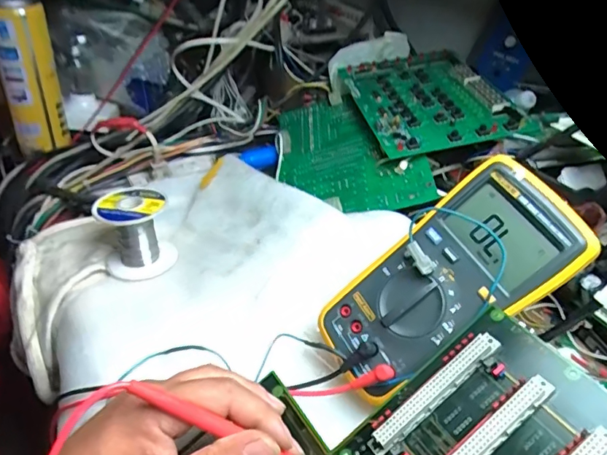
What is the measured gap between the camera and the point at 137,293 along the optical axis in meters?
0.444

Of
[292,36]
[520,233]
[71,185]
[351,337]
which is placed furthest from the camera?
[292,36]

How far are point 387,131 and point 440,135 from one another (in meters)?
0.054

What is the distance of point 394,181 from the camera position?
49.1 centimetres

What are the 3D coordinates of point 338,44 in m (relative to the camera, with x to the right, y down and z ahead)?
(0.050, -0.258, 0.699)

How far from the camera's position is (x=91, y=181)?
0.575m

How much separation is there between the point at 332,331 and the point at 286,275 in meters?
0.072

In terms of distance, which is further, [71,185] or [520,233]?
[71,185]

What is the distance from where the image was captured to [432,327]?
31.8cm

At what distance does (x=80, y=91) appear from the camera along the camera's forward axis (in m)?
0.715

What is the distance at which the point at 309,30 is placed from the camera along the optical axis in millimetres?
694

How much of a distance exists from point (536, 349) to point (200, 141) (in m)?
0.469

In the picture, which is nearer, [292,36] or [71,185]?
[71,185]

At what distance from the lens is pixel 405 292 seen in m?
0.330

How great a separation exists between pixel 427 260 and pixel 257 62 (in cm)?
48.7

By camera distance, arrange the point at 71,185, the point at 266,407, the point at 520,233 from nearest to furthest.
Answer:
the point at 266,407
the point at 520,233
the point at 71,185

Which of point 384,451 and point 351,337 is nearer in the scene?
point 384,451

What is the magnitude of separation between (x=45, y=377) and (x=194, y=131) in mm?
335

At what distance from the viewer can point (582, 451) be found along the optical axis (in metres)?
0.233

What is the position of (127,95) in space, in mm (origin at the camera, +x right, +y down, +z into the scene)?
(-259, -194, 728)

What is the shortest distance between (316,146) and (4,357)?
51.5 cm

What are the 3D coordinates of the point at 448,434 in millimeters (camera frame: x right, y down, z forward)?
(79, 113, 270)

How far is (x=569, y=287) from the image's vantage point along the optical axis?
435 mm
